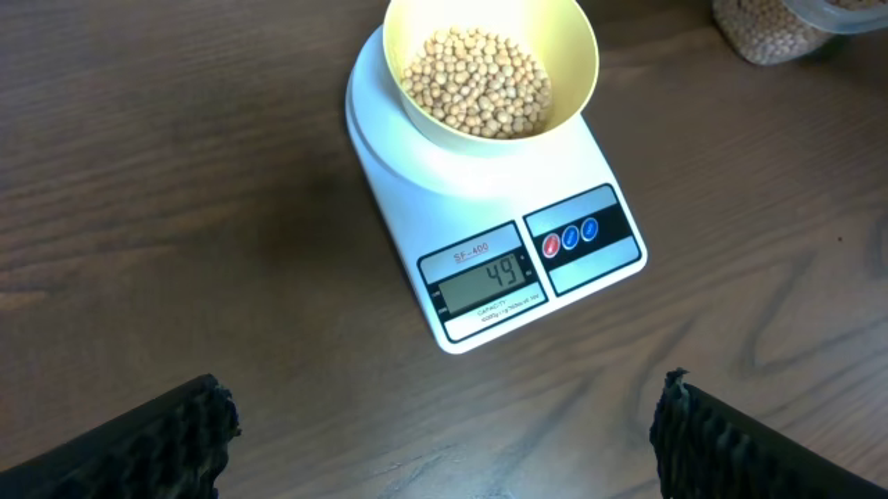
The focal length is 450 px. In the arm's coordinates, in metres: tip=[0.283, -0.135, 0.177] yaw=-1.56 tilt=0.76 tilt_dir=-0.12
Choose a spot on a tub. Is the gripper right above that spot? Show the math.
Tub: pixel (777, 27)
Spot straight below the gripper: (406, 395)
Error right in the image: about 0.261 m
Error up in the image: about 0.260 m
Image right, in the arm's axes = (cos(yaw), sin(yaw)) = (cos(-1.56), sin(-1.56)) = (0.011, -1.000)
Image up, in the arm's axes = (-sin(yaw), cos(yaw)) = (1.000, 0.011)
Move = error right * image right + error up * image up = 0.261 * (0.011, -1.000) + 0.260 * (1.000, 0.011) = (0.263, -0.258) m
New position = tip + move = (0.283, -0.135) + (0.263, -0.258) = (0.546, -0.393) m
Distance to move = sqrt(0.263^2 + (-0.258)^2) = 0.368 m
Lined up (within 0.02 m)? 0.368 >= 0.02, so no
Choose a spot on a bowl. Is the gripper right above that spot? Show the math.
Bowl: pixel (582, 57)
Spot straight below the gripper: (406, 395)
Error right in the image: about 0.090 m
Error up in the image: about 0.187 m
Image right, in the arm's axes = (cos(yaw), sin(yaw)) = (cos(-1.56), sin(-1.56)) = (0.011, -1.000)
Image up, in the arm's axes = (-sin(yaw), cos(yaw)) = (1.000, 0.011)
Move = error right * image right + error up * image up = 0.090 * (0.011, -1.000) + 0.187 * (1.000, 0.011) = (0.188, -0.088) m
New position = tip + move = (0.283, -0.135) + (0.188, -0.088) = (0.471, -0.223) m
Distance to move = sqrt(0.188^2 + (-0.088)^2) = 0.208 m
Lined up (within 0.02 m)? 0.208 >= 0.02, so no
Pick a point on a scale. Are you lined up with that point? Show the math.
Scale: pixel (600, 261)
Spot straight below the gripper: (406, 395)
Error right in the image: about 0.119 m
Error up in the image: about 0.083 m
Image right, in the arm's axes = (cos(yaw), sin(yaw)) = (cos(-1.56), sin(-1.56)) = (0.011, -1.000)
Image up, in the arm's axes = (-sin(yaw), cos(yaw)) = (1.000, 0.011)
Move = error right * image right + error up * image up = 0.119 * (0.011, -1.000) + 0.083 * (1.000, 0.011) = (0.084, -0.118) m
New position = tip + move = (0.283, -0.135) + (0.084, -0.118) = (0.367, -0.253) m
Distance to move = sqrt(0.084^2 + (-0.118)^2) = 0.145 m
Lined up (within 0.02 m)? 0.145 >= 0.02, so no
